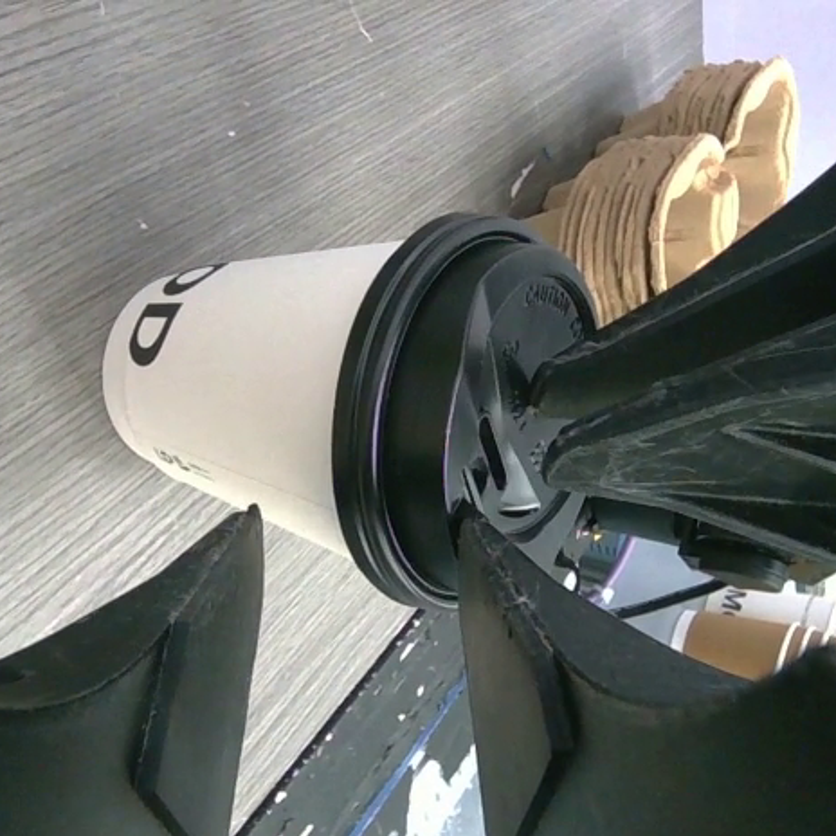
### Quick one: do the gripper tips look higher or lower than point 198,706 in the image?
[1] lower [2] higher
2

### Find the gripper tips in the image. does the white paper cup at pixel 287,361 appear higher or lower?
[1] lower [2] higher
2

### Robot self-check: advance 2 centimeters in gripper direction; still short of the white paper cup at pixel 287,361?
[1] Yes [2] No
1

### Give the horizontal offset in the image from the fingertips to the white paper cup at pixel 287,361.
Left by 1.4 centimeters.

